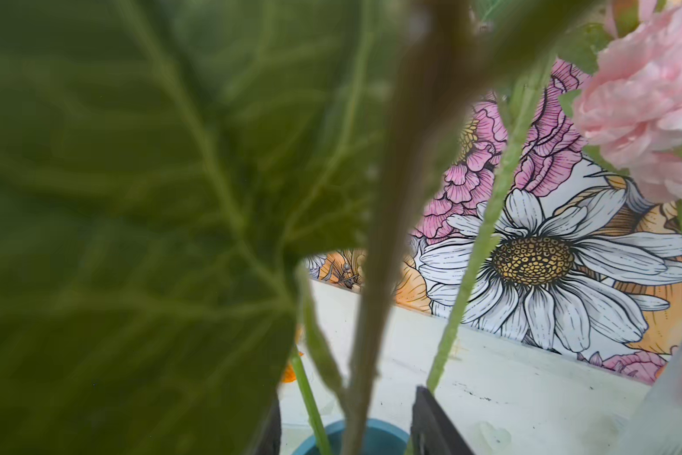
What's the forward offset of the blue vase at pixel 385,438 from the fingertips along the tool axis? approx. 0.018 m
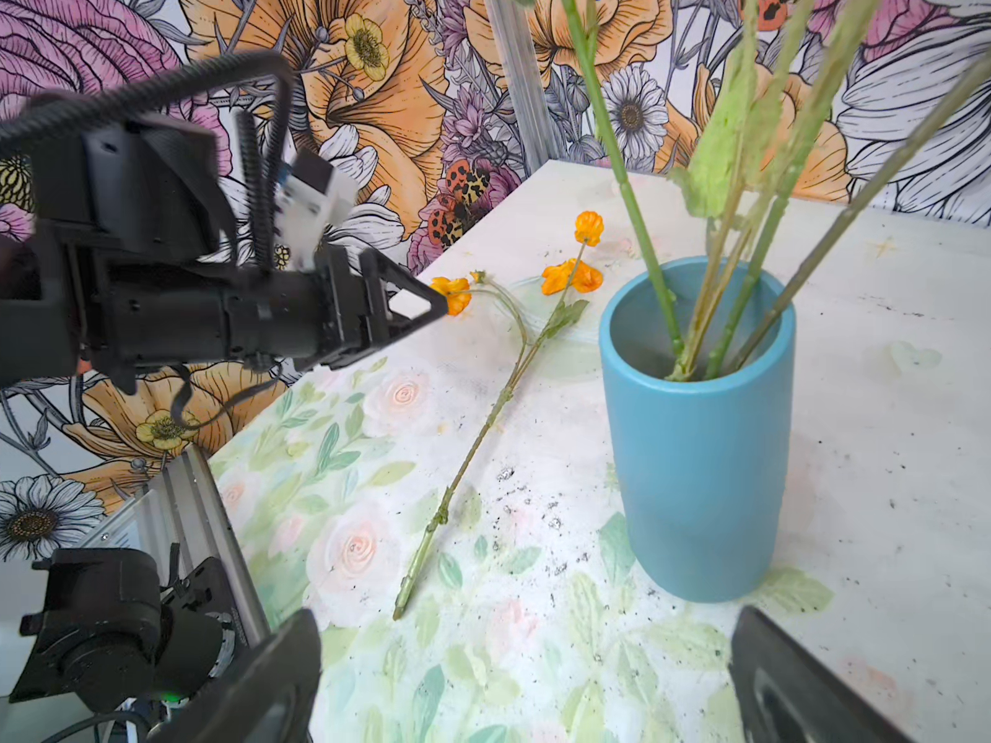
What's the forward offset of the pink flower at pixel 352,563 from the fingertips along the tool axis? approx. 0.230 m
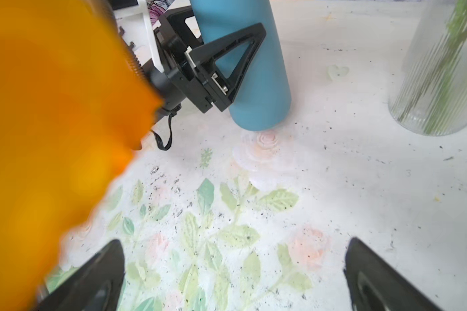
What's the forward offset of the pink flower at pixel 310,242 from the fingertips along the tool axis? approx. 0.119 m
